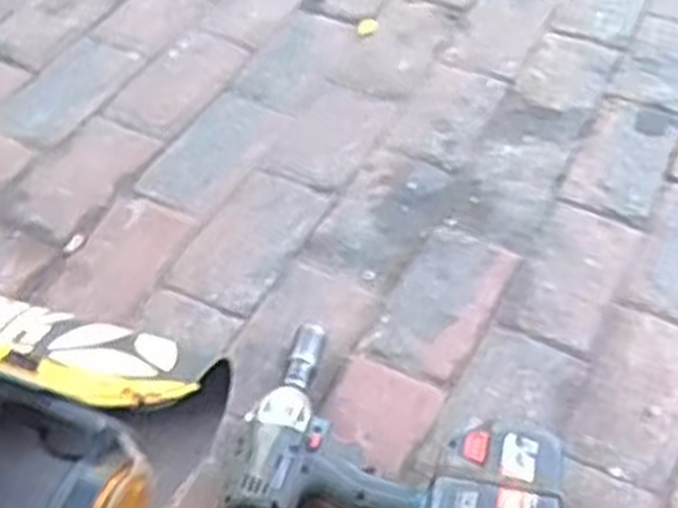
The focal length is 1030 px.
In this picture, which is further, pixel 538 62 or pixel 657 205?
pixel 538 62

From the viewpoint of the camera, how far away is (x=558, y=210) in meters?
1.13

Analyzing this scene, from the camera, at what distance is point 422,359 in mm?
967

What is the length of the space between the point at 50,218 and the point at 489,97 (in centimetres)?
54.3

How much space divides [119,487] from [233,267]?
737mm

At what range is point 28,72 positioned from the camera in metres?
1.25

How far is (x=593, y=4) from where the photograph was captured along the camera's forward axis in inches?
55.99

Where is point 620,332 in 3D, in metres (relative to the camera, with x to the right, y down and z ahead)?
(0.272, 0.076, 1.010)

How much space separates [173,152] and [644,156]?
53.2 centimetres

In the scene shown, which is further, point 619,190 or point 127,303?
point 619,190

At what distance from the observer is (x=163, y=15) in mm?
1373

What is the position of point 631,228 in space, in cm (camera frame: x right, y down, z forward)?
(30.8, -2.6, 111.1)

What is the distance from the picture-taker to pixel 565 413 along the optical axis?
939 mm

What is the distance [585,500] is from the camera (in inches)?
34.24

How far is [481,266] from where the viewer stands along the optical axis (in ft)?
3.48

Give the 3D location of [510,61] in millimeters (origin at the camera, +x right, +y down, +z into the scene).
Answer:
(212, -238, 1312)

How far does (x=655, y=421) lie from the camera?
0.94 meters

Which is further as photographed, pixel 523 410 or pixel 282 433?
pixel 523 410

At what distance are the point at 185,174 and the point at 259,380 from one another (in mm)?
304

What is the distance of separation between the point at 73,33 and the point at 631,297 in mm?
764

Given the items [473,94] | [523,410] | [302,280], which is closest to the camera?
[523,410]

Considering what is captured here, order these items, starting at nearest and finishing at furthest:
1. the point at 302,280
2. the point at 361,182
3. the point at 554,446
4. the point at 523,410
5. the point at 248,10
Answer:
the point at 554,446
the point at 523,410
the point at 302,280
the point at 361,182
the point at 248,10

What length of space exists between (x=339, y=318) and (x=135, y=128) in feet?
1.20
